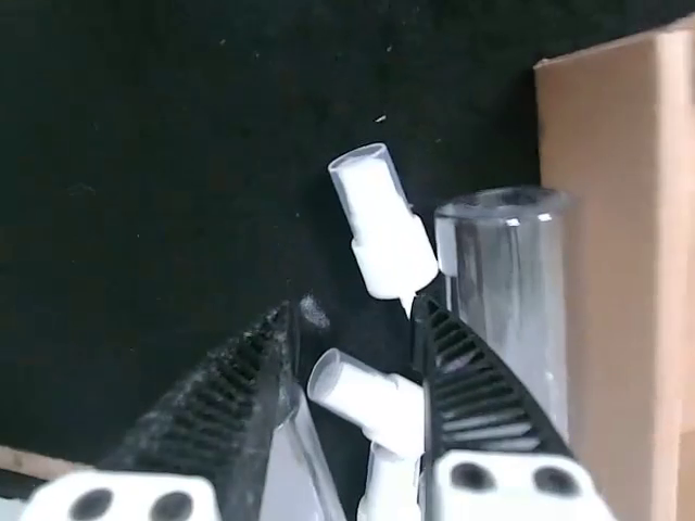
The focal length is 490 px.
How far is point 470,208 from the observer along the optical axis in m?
0.140

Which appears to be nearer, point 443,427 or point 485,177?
point 443,427

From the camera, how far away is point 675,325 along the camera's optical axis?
0.120 m

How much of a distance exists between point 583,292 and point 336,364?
0.079m

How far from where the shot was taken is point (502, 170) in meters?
0.166

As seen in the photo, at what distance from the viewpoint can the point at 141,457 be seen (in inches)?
3.28

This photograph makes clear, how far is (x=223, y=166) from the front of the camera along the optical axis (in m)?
0.151

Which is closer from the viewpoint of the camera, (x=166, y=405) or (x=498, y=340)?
(x=166, y=405)

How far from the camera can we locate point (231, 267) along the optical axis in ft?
0.520

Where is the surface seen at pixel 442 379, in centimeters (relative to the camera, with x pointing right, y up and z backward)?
(2.1, -2.5, -10.1)

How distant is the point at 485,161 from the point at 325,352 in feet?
0.277

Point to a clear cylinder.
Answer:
[505,272]

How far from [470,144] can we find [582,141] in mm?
34

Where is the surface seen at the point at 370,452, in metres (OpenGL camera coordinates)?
(0.011, -0.070, -0.176)

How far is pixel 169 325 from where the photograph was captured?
0.523ft

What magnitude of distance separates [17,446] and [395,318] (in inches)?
5.17

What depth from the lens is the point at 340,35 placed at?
0.149m
